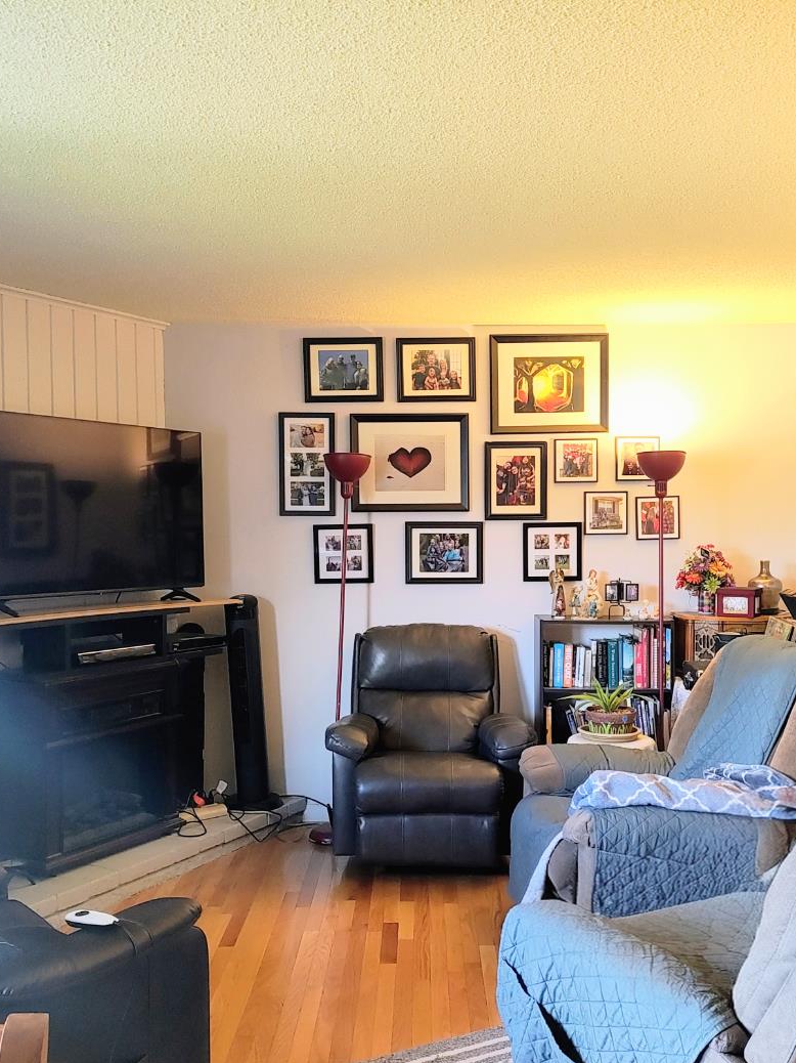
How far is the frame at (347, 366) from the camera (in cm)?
535.9
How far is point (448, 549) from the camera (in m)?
5.41
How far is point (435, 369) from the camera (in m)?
5.35
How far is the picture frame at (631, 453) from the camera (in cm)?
540.3
